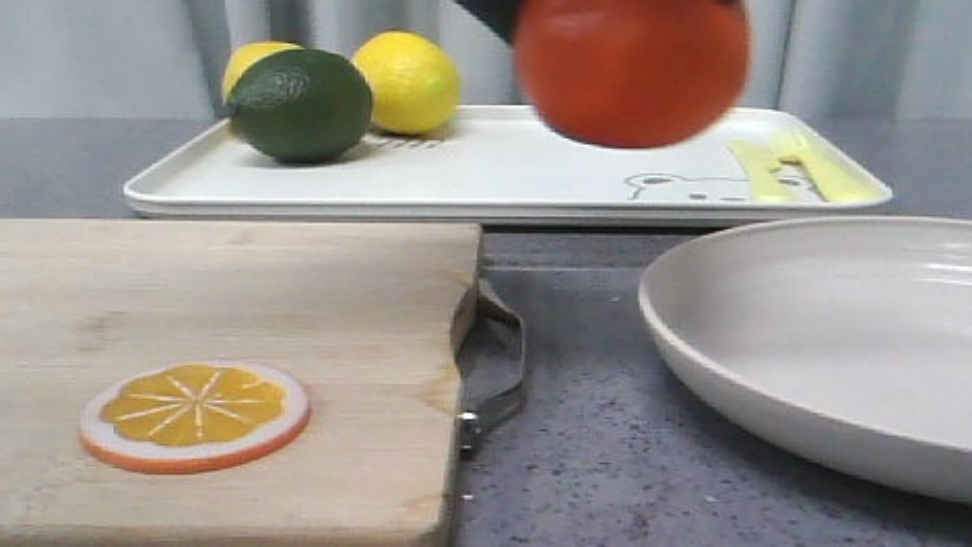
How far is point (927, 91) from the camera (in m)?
0.81
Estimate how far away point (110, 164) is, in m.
0.77
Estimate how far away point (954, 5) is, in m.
0.78
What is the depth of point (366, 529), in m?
0.22
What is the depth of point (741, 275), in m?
0.38
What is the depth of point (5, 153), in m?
0.78
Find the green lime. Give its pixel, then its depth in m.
(287, 106), 0.565 m
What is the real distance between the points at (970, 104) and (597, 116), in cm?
60.4
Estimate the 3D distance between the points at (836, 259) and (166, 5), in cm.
54.5
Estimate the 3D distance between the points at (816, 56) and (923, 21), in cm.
12.1
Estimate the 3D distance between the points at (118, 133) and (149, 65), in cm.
5.8
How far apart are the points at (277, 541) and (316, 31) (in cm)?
62.4
